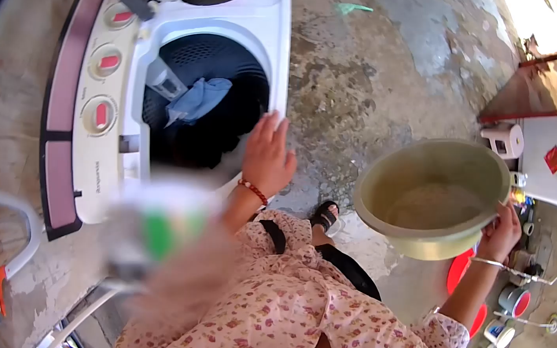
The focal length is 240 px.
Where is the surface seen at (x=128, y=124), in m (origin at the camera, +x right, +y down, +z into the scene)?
(-0.316, -0.109, 0.430)

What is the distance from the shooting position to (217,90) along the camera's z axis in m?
0.884

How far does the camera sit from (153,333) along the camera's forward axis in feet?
0.640

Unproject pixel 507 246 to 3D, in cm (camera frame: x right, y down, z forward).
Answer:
(36.1, 10.9, 24.2)

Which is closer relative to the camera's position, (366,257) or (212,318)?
(212,318)

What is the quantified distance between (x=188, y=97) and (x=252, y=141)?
0.559 m

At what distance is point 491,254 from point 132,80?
0.753m

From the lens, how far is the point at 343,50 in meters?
1.344

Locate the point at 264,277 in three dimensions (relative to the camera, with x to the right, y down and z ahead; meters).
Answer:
(-0.019, 0.122, 0.271)

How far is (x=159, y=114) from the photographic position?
77.8cm

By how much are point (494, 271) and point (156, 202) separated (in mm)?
614

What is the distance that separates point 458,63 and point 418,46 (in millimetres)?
431

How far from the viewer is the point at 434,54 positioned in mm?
1392

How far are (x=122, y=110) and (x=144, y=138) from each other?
82 millimetres

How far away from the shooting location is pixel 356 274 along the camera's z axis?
47.2cm

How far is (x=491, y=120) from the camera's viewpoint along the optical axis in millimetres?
1437

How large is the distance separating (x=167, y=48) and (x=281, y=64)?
12.92 inches

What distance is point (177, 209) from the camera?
0.403m

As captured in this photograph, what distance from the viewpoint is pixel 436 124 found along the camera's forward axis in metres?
1.441
